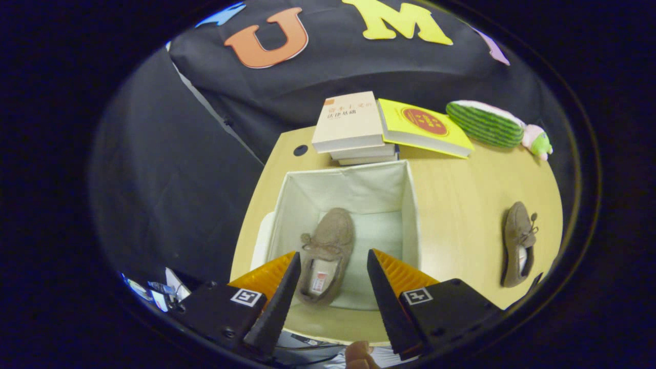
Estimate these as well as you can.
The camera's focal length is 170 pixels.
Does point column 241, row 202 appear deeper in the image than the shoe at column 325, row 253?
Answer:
Yes
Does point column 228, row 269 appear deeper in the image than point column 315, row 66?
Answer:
Yes
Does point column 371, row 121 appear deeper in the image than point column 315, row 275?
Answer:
Yes
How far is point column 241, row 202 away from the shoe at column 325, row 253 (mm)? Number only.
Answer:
720
